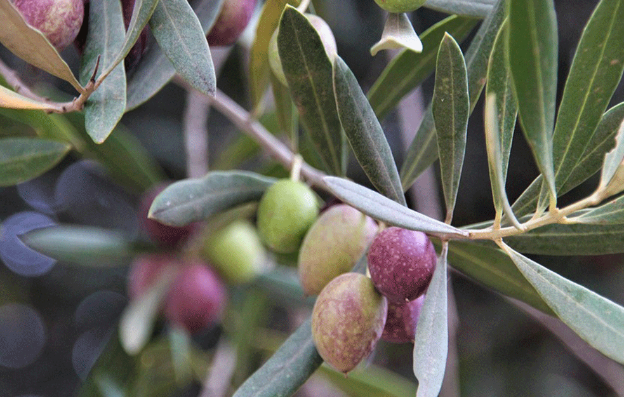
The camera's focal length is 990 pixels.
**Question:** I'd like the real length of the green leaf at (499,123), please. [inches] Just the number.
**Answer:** 1.8

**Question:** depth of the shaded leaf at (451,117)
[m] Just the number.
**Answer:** 0.243

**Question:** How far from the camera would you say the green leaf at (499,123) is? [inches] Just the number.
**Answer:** 9.6

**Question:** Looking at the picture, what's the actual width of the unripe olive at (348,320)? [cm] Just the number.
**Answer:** 1.8

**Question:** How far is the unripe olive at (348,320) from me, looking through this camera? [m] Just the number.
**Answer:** 0.243

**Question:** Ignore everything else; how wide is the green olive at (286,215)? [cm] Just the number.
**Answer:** 1.7

